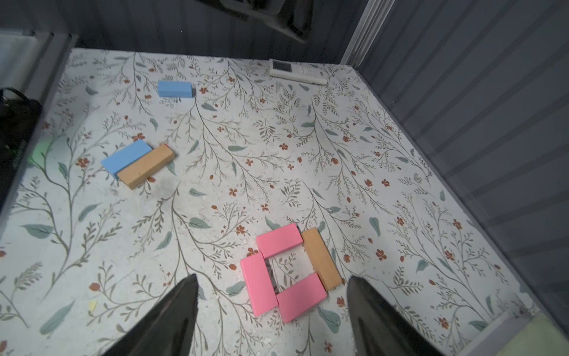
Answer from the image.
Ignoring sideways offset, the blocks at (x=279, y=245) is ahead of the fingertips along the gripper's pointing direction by 5.5 in.
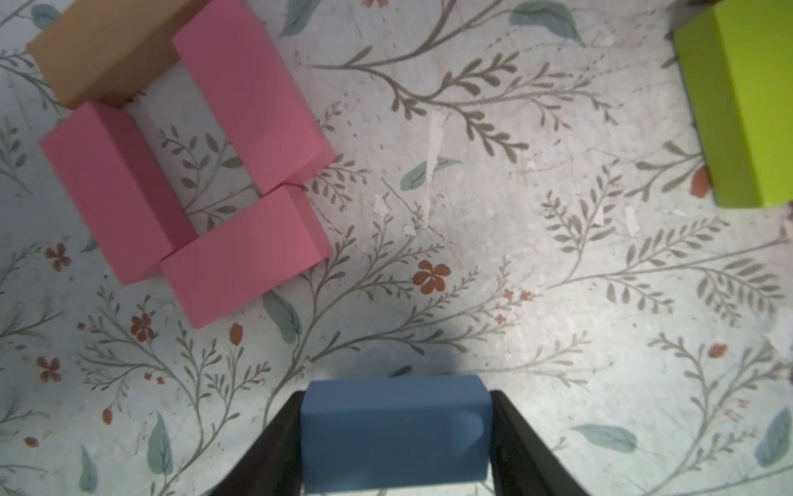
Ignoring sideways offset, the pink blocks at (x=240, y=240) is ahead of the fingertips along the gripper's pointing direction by 1.3 in.
